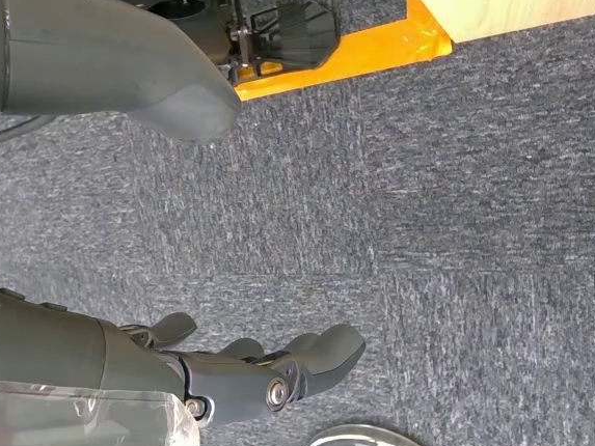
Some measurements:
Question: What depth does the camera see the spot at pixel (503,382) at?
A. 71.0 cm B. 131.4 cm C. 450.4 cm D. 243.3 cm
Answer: A.

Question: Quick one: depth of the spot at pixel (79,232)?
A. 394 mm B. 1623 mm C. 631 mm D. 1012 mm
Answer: D.

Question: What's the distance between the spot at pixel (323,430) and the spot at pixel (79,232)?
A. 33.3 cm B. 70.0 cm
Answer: B.

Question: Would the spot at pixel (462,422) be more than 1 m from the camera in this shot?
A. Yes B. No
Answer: B.

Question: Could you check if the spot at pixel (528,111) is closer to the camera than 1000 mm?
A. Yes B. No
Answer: A.

